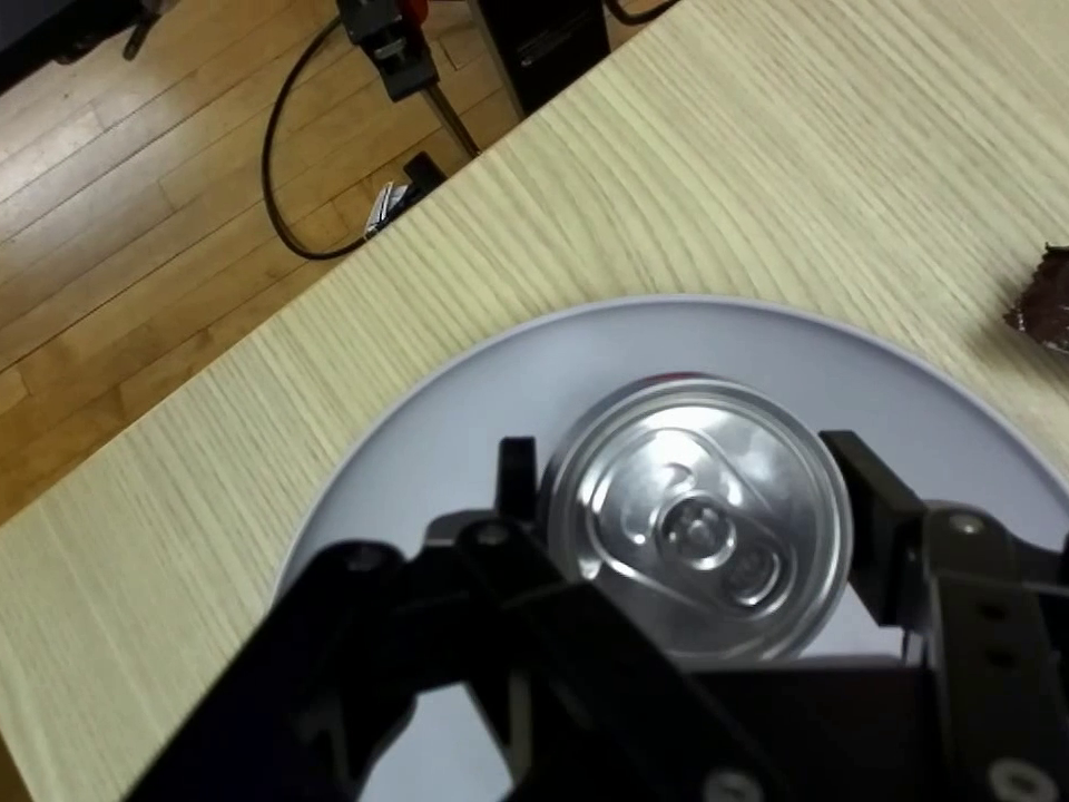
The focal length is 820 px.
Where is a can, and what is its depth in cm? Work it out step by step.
Position in the image: (697, 519)
Edges: (581, 419), (832, 613)
Span in pixels = √((832 - 581)² + (613 - 419)²) = 317 px
Actual span ≈ 5.8 cm
Depth = focal length · actual span / span in pixels = 820 · 5.8 / 317 = 15.0 cm
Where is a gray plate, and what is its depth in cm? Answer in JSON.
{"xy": [529, 380], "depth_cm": 27.0}
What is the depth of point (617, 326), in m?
0.265
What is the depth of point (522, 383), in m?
0.270
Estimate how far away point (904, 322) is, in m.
0.258
